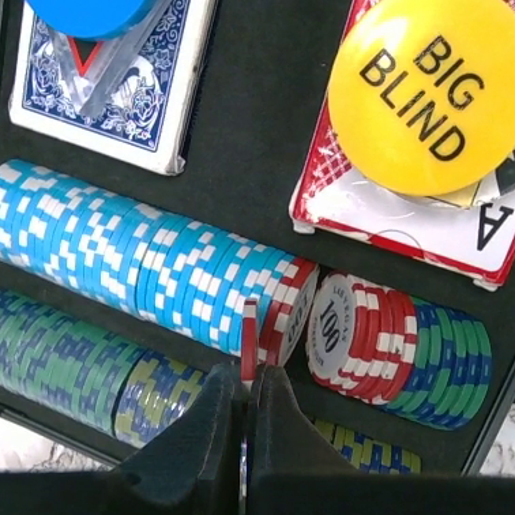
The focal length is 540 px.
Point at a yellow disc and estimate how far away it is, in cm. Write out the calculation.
Location: (433, 81)
Opposite edges: (364, 17), (503, 157)
Apparent span = √((503 - 364)² + (157 - 17)²) = 197 px
Physical span ≈ 4.9 cm
Depth = focal length × physical span / apparent span = 540 × 4.9 / 197 = 13.4 cm
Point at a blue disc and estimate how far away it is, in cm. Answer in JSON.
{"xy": [91, 8], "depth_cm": 15.0}
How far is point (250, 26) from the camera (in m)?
0.160
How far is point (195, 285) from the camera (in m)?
0.168
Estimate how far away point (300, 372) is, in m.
0.185
